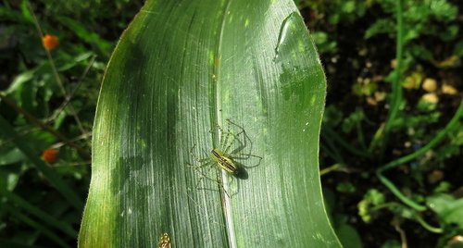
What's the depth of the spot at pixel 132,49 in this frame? The camera depth at the spot at pixel 132,49 is 0.232 m.
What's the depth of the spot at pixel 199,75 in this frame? The camera depth at the spot at pixel 199,75 is 0.235 m.
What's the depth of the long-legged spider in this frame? The camera depth at the long-legged spider is 0.221 m.
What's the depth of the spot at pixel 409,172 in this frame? The camera depth at the spot at pixel 409,172 is 0.317 m.
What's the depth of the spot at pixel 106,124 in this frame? The camera depth at the spot at pixel 106,124 is 0.222 m.
